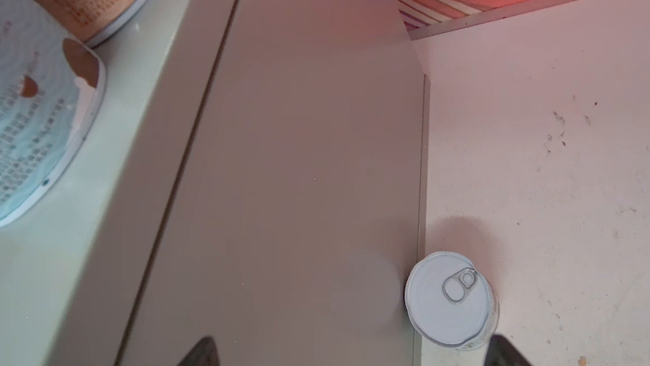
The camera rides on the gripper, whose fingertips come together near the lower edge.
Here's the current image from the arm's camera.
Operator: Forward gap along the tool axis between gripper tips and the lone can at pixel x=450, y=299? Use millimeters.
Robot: 172 millimeters.
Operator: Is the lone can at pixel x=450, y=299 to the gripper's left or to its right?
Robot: Right.
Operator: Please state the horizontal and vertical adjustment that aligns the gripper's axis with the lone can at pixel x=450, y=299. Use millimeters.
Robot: Right: 96 millimeters and down: 174 millimeters.
